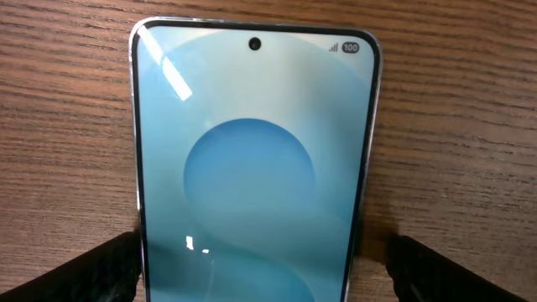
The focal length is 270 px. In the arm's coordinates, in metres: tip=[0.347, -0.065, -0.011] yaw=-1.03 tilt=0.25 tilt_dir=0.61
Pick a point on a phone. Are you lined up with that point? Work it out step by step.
Phone: at (256, 92)
Where the gripper would land: (266, 247)
Offset right in the picture ≈ -0.003 m
Offset up in the picture ≈ 0.053 m
Picture right, in the arm's axes = (cos(yaw), sin(yaw)) = (cos(-1.03), sin(-1.03)) = (0.515, -0.857)
Picture up, in the arm's axes = (-sin(yaw), cos(yaw)) = (0.857, 0.515)
Move = offset right × picture right + offset up × picture up = -0.003 × (0.515, -0.857) + 0.053 × (0.857, 0.515) = (0.044, 0.030) m
Target = tip + move = (0.347, -0.065) + (0.044, 0.030) = (0.391, -0.035) m
Length of the move = √(0.044² + 0.030²) = 0.053 m
Lined up (within 0.02 m)? 0.053 ≥ 0.02, so no
